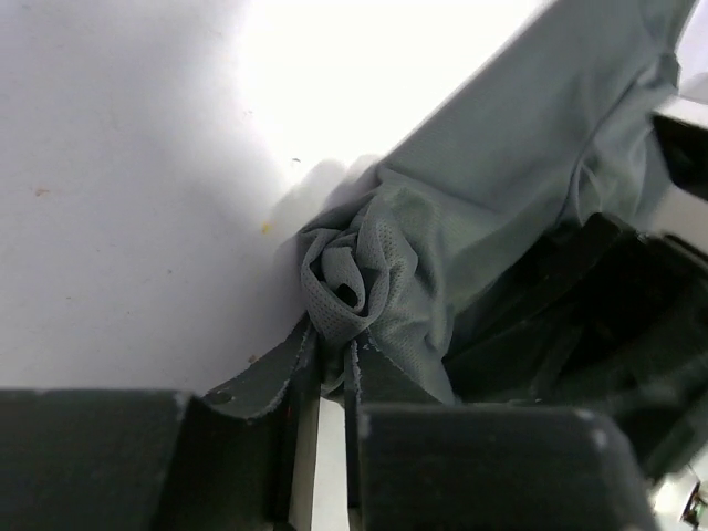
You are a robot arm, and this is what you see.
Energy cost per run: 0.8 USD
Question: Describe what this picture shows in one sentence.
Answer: A dark two-jawed gripper pinches a bunched-up piece of grey cloth over a white surface with a few small specks on it, with a blurry black object at the right.

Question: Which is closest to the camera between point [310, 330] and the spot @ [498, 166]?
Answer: Point [310, 330].

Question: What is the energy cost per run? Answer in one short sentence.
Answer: The energy cost per run is 0.8 USD.

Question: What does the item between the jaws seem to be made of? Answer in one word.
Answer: Fabric

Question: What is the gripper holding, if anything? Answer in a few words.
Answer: A bunched piece of grey cloth

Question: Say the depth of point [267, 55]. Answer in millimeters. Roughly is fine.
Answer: 113 mm.

